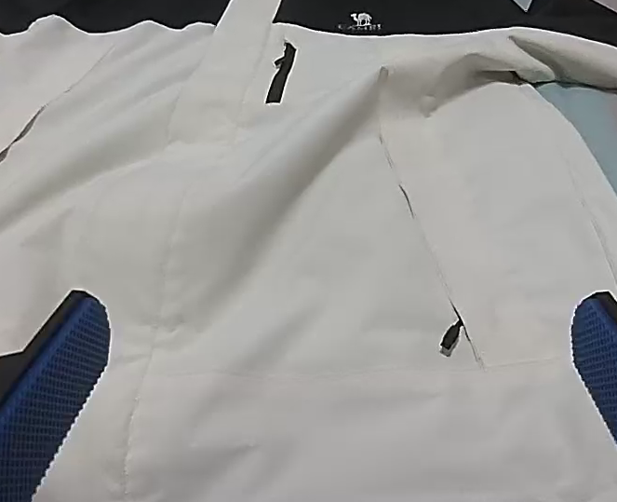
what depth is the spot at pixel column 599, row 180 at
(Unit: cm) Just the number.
39.8

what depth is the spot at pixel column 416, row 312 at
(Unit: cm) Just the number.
34.0

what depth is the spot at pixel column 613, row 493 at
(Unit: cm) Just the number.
26.3

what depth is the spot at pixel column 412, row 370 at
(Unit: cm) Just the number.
31.4

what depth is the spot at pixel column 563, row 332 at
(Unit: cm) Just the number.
32.6

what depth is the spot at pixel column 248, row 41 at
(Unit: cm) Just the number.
54.5

